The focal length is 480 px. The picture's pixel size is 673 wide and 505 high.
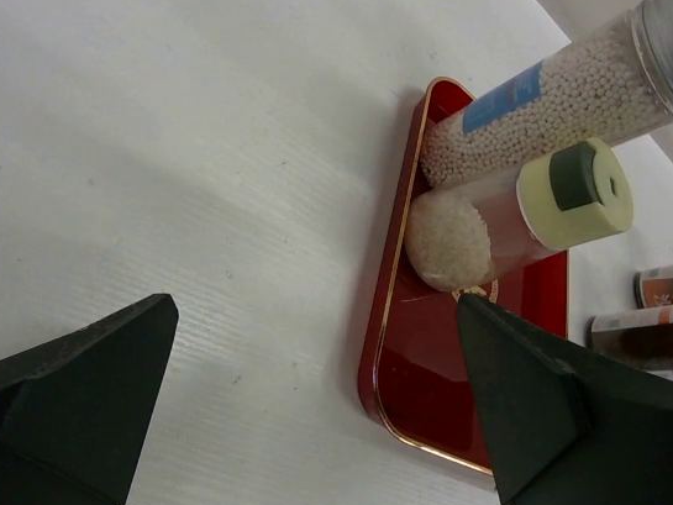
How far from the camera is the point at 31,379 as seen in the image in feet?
0.269

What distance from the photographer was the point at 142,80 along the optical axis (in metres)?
0.211

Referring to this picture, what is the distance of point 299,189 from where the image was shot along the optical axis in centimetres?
25.0

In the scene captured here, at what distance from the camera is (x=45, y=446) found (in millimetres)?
84

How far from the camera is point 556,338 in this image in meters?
0.103

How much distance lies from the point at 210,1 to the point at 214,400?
0.197 meters

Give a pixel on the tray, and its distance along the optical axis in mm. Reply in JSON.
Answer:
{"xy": [437, 380], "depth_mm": 273}

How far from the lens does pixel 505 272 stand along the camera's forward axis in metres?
0.270

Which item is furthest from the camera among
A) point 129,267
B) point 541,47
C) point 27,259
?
point 541,47

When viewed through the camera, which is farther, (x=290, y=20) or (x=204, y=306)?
(x=290, y=20)

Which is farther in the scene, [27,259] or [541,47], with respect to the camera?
[541,47]

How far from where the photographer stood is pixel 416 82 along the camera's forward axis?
0.341 meters

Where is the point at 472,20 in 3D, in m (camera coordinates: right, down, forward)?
(0.118, -0.202, 0.417)

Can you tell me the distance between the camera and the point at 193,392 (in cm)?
19.0

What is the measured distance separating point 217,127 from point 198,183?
32 mm

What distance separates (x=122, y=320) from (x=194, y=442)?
0.088m

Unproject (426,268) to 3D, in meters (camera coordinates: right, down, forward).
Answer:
(0.051, 0.009, 0.277)

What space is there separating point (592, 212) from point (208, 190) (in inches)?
6.74
